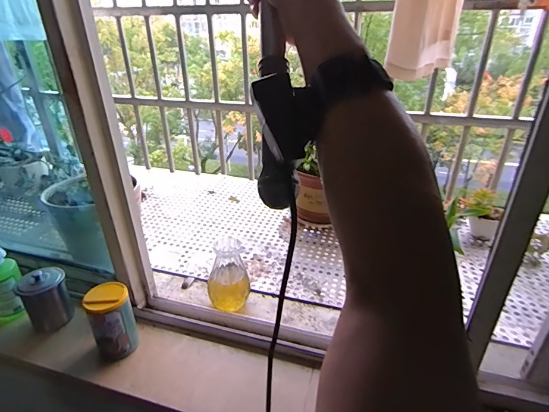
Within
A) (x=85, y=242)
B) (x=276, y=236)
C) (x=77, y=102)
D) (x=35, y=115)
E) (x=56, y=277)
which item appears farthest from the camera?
(x=35, y=115)

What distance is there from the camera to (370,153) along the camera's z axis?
8.88 inches

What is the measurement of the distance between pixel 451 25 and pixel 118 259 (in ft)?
2.707

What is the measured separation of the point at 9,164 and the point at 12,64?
1.625 feet

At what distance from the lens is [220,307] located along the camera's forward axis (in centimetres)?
73.4

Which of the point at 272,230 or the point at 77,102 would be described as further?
the point at 272,230

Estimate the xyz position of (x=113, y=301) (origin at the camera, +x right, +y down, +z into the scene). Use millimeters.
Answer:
(-255, 152, 549)

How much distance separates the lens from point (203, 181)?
1340 millimetres

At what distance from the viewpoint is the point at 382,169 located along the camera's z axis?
220mm

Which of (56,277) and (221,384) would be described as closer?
(221,384)

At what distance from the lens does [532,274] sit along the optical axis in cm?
86.2

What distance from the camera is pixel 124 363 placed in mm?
578

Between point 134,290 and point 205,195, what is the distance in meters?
0.626

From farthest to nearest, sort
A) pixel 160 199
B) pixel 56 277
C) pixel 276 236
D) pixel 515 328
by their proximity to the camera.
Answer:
1. pixel 160 199
2. pixel 276 236
3. pixel 515 328
4. pixel 56 277

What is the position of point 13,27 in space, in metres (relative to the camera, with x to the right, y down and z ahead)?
(-0.797, -0.545, 1.056)

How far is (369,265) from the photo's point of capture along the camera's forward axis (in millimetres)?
215

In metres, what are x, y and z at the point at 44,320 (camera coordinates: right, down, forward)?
(-0.425, 0.212, 0.640)

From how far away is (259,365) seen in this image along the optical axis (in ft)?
1.828

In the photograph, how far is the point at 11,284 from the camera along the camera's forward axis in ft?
2.087

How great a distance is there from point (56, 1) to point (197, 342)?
55.5cm

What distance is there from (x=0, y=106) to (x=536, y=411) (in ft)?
6.266

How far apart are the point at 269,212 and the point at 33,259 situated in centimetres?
64.1
